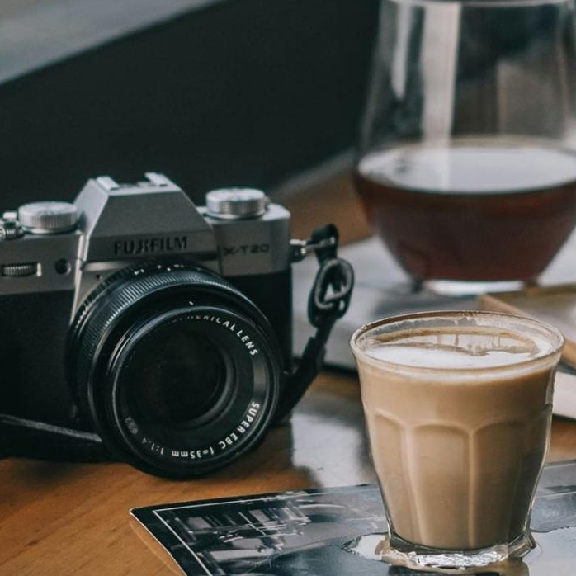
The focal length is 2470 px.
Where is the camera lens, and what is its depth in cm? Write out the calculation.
Position in the image: (174, 368)
Edge pixels: (101, 284), (246, 450)
Size in pixels = √((246 − 101)² + (450 − 284)²) = 220 px
Real size ≈ 6.8 cm
Depth = focal length × real size ÷ size in pixels = 2470 × 6.8 ÷ 220 = 76.3 cm
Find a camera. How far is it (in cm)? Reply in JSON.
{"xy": [131, 316], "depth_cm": 74.8}
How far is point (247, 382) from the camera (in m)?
0.770
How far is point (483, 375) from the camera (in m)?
0.680
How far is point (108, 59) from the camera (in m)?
0.959
